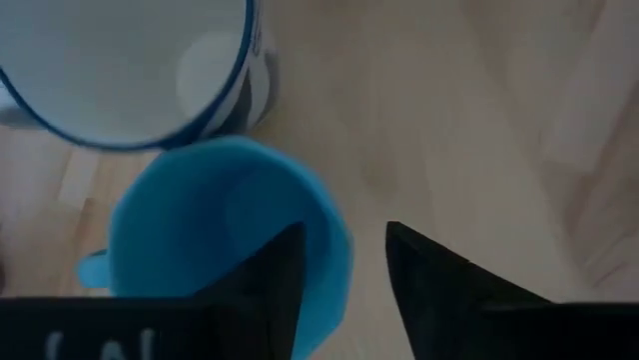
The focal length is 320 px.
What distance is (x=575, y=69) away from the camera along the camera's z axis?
0.22 meters

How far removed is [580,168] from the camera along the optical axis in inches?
8.93

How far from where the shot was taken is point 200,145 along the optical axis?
11.0 centimetres

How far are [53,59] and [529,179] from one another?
226mm

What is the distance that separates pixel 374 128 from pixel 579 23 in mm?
171

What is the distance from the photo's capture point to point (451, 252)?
83 mm

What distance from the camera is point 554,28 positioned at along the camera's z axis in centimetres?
22.2

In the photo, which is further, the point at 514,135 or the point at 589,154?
the point at 589,154

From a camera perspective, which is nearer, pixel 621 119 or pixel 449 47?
pixel 449 47

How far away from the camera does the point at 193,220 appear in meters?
0.15

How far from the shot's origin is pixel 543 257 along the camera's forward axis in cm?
18.9

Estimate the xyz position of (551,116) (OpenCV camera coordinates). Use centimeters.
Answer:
(16.1, -4.7, 22.5)

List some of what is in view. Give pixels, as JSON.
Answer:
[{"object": "blue mug", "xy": [201, 250]}]

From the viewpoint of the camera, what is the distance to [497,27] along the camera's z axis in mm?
221

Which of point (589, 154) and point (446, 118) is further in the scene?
point (589, 154)

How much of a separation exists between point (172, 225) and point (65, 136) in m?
0.05

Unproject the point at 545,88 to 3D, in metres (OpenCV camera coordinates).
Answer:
(0.157, -0.066, 0.224)

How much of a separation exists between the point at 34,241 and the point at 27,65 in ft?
0.75
